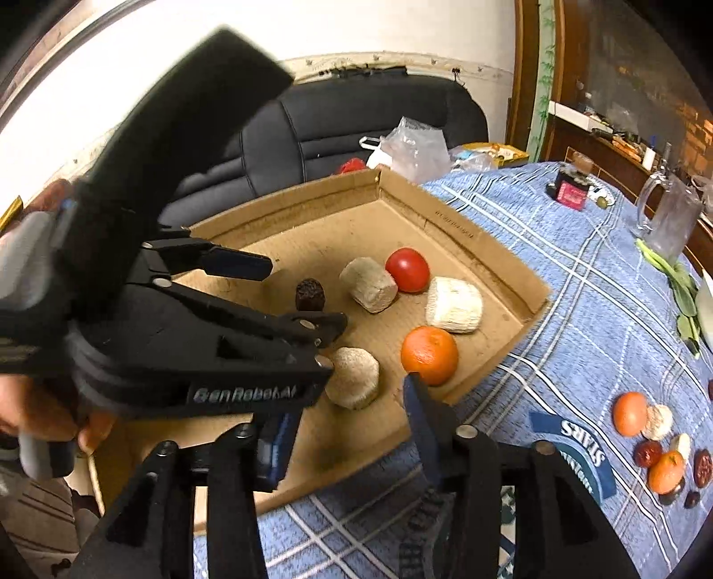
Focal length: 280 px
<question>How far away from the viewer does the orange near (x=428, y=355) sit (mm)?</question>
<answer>137 mm.</answer>
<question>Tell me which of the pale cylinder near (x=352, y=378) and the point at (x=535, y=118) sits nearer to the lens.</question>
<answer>The pale cylinder near (x=352, y=378).</answer>
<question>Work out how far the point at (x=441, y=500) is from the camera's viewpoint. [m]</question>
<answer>0.111 m.</answer>
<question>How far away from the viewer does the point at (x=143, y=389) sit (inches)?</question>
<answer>1.8 in.</answer>
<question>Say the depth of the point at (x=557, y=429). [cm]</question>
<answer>12.5 cm.</answer>
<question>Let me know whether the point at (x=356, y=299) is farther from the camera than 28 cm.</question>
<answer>Nope.</answer>
